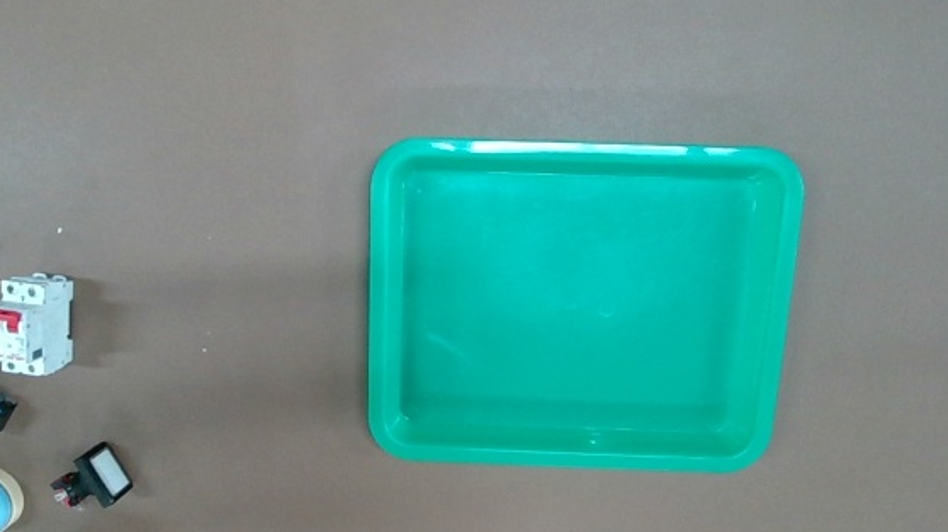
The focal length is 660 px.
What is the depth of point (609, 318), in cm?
54.9
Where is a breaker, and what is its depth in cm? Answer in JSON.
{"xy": [29, 325], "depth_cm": 51.2}
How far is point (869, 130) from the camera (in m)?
0.510
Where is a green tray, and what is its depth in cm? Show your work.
Position in the image: (580, 299)
Endpoints: (371, 298), (787, 311)
Size in pixels = sqrt((787 - 371)^2 + (311 - 298)^2) = 416 px
True size ≈ 33.3 cm
Depth = focal length * true size / size in pixels = 660 * 33.3 / 416 = 52.8 cm
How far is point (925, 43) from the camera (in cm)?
49.6
